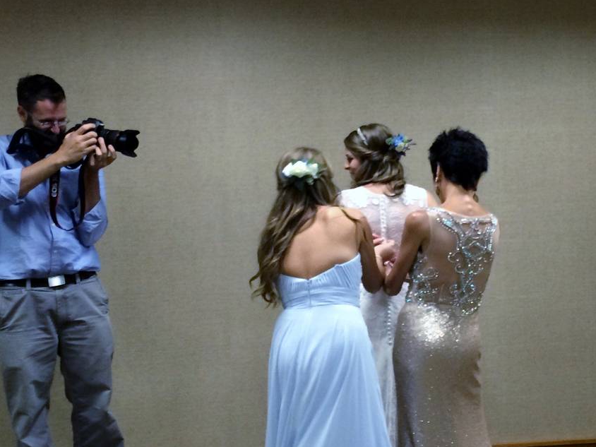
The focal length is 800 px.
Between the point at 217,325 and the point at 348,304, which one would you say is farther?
the point at 217,325

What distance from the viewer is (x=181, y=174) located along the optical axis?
3.90 meters

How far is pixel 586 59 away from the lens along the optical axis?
449 cm

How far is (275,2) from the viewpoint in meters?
4.03

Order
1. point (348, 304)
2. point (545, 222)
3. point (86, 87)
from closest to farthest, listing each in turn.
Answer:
point (348, 304) < point (86, 87) < point (545, 222)

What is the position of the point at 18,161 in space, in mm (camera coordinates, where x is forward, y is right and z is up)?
(3157, -1116, 248)

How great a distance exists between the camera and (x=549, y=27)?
444 cm

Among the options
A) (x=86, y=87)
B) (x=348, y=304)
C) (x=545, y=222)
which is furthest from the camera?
(x=545, y=222)

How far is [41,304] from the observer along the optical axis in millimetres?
3037

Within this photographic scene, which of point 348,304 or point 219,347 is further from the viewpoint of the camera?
point 219,347

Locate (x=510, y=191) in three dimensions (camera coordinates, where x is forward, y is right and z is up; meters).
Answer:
(4.38, 1.17, 0.18)

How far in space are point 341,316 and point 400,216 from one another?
687 millimetres

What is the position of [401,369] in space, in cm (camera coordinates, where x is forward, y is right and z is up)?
(296, 38, -54)

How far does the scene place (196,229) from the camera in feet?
12.9

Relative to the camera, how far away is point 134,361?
12.6ft

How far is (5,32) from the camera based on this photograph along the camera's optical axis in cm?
365

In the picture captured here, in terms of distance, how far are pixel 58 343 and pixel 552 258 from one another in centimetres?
271

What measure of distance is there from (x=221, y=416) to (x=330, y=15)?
2.12 m

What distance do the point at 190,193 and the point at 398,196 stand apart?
112cm

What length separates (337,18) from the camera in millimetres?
4126

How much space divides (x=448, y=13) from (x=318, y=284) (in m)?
2.15

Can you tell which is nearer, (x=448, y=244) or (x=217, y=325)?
(x=448, y=244)

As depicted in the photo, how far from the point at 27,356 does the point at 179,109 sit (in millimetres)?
1460
